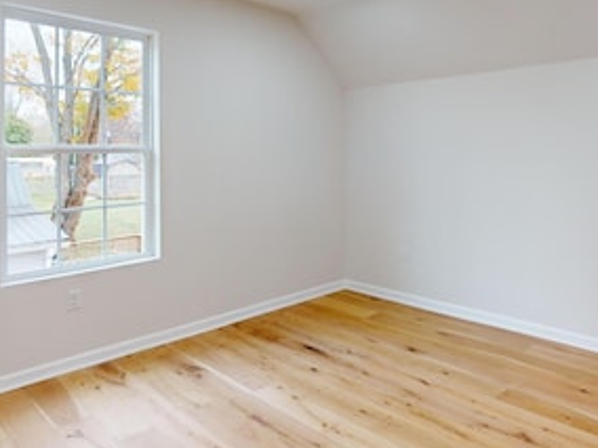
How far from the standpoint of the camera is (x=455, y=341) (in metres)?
3.38

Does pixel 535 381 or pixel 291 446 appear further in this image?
pixel 535 381

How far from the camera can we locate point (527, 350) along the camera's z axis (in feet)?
10.4

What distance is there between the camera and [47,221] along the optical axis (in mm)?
3131

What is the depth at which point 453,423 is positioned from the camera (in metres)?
2.38

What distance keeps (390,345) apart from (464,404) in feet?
2.76

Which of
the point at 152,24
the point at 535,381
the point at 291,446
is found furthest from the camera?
the point at 152,24

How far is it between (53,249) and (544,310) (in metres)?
3.14

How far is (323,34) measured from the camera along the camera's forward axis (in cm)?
409

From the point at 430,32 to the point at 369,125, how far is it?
111 cm

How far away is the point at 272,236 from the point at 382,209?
997 mm

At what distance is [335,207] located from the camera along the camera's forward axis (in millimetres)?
4647

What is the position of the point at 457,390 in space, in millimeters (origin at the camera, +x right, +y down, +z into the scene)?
(866, 880, 2702)

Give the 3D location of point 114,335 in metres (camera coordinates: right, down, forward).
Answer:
(-1.09, 0.67, 3.32)

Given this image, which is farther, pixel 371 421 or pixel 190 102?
pixel 190 102

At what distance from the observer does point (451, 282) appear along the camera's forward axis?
12.9 ft

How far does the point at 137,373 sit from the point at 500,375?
2.06 metres

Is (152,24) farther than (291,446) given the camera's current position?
Yes

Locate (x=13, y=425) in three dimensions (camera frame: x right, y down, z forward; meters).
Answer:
(-1.28, 0.91, 2.57)

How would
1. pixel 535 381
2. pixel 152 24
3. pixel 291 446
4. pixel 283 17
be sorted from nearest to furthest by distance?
pixel 291 446 → pixel 535 381 → pixel 152 24 → pixel 283 17

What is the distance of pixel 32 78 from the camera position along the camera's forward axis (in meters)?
3.01

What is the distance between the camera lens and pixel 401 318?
3.89m

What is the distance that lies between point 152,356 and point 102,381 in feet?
1.23
